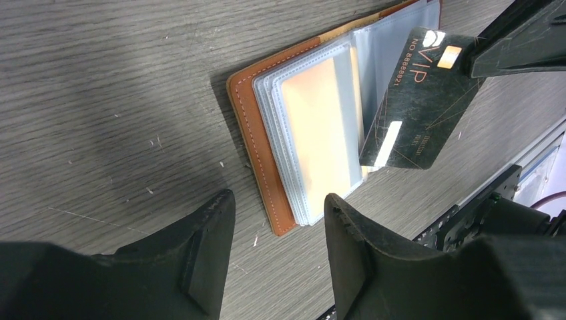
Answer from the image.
In this photo, of the surface at <105, 208> and the surface at <498, 177>, the more distant one is the surface at <498, 177>.
In this photo, of the surface at <338, 77> and the surface at <266, 251>, the more distant one is the surface at <266, 251>.
In this photo, of the surface at <365, 258> and the surface at <489, 72>, the more distant one is the surface at <489, 72>.
Looking through the camera, the surface at <204, 135> is about 13.2 cm away.
A straight line from the surface at <105, 208> to the surface at <489, 72> would be 19.2 cm long.
Measured point to point, the surface at <498, 177> and the surface at <266, 251> are 37.7 cm apart.
Straight-line distance, the surface at <204, 135> to the surface at <338, 77>: 7.4 cm.
